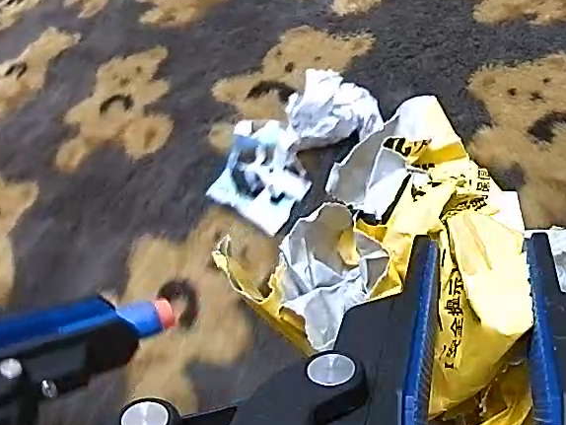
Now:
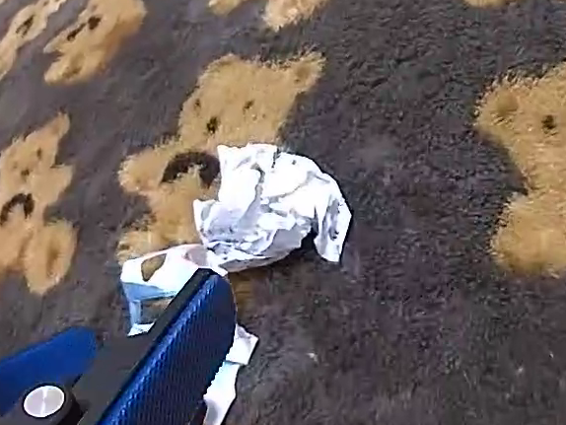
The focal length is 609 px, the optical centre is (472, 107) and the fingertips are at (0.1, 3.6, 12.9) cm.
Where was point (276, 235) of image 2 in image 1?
[337, 124]
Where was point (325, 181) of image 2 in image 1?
[371, 101]
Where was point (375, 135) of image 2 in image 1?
[402, 86]
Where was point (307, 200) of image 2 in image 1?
[359, 108]
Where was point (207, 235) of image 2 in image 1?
[294, 117]
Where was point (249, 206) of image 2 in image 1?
[325, 103]
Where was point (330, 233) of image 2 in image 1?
[369, 131]
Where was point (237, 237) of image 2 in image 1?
[312, 121]
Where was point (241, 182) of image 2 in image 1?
[321, 89]
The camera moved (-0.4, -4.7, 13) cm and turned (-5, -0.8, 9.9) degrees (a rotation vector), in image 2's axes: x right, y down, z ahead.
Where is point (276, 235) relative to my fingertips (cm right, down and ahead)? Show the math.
In image 1: (337, 124)
Lens distortion: large, but it has little effect on this depth
With the camera's turn undone = (337, 124) rotated by (5, 0.8, -9.9) degrees = (346, 93)
Shift in y = 93 − 235 = -142 px
Pixels from centre = 93 − 107 = -14 px
Depth = (focal length × move down − pixels from centre × move ahead) ÷ shift = (609 × (-4.7) − (-14) × 13) ÷ (-142) = (-2862.3 − (-182)) ÷ (-142) = -2680.3 ÷ (-142) = 18.9 cm
Right of the camera ≈ -6.4 cm
Down from the camera ≈ 4.2 cm
From the fingertips = (right, down, depth) − fingertips = (-6.4, 4.2, 18.9) − (0.1, 3.6, 12.9) = (-6.5, 0.6, 6.0) cm
Would closing now pinch that exact spot? no
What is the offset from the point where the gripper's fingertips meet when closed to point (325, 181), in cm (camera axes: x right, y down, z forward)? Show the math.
In image 1: (371, 101)
Lens distortion: small
With the camera's turn undone = (371, 101) rotated by (5, 0.8, -9.9) degrees = (375, 65)
Shift in y = 65 − 181 = -116 px
Pixels from centre = 65 − 107 = -42 px
Depth = (focal length × move down − pixels from centre × move ahead) ÷ shift = (609 × (-4.7) − (-42) × 13) ÷ (-116) = (-2862.3 − (-546)) ÷ (-116) = -2316.3 ÷ (-116) = 20.0 cm
Right of the camera = (x − centre x) × depth ÷ focal length = (325 − 472) × 20.0 ÷ 609 = -4.8 cm
Down from the camera = (y − centre y) × depth ÷ focal length = (181 − 107) × 20.0 ÷ 609 = 2.4 cm
From the fingertips = (right, down, depth) − fingertips = (-4.8, 2.4, 20.0) − (0.1, 3.6, 12.9) = (-4.9, -1.2, 7.1) cm
Would closing now pinch that exact spot? no
